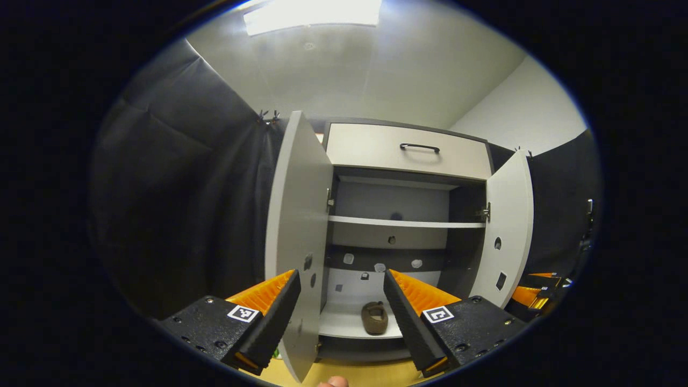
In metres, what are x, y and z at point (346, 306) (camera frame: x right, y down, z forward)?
(0.014, 0.572, 0.640)

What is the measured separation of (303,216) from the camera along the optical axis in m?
0.270

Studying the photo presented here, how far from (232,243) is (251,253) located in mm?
134

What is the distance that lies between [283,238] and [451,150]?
49.1cm

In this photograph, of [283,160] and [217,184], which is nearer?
[283,160]

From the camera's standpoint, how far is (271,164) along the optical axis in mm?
797

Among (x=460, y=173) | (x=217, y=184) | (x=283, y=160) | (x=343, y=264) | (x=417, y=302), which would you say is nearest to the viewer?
(x=417, y=302)

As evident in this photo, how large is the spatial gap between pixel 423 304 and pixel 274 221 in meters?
0.174

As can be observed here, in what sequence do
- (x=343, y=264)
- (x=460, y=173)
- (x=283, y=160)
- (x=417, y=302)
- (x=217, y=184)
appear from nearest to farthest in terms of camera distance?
(x=417, y=302) → (x=283, y=160) → (x=460, y=173) → (x=217, y=184) → (x=343, y=264)

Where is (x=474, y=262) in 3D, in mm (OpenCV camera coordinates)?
(439, 251, 414)

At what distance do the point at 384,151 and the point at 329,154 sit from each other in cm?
14.8

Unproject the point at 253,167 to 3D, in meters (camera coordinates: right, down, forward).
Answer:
(-0.441, -0.160, 0.751)

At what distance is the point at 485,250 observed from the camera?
37.0cm

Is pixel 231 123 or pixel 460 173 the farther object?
pixel 231 123

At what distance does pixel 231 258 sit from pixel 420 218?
819mm

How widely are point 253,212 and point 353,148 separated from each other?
578 millimetres

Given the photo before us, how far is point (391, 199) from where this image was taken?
0.693 meters

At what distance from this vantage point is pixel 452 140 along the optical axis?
0.416 meters

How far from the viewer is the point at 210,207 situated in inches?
19.25

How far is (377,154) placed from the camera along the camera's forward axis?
0.437 m

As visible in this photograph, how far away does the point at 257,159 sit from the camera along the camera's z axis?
775 mm

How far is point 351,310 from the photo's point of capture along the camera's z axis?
632mm

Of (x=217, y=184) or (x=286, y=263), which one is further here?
(x=217, y=184)
